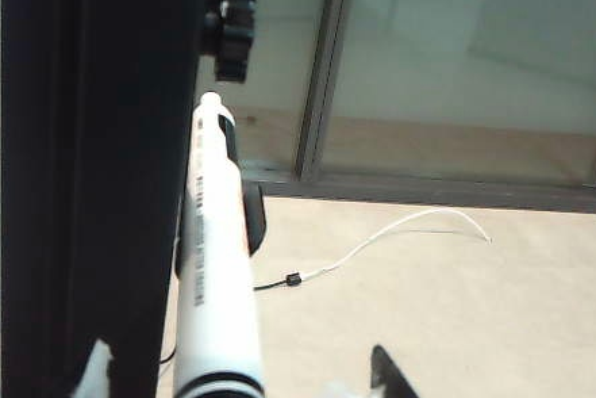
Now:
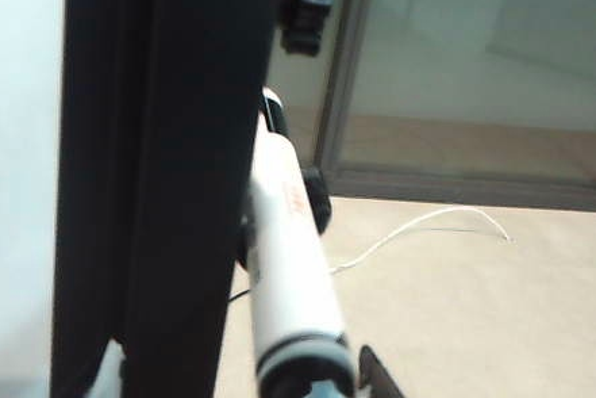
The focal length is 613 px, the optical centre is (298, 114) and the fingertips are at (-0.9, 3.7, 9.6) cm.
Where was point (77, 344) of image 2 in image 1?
[23, 358]
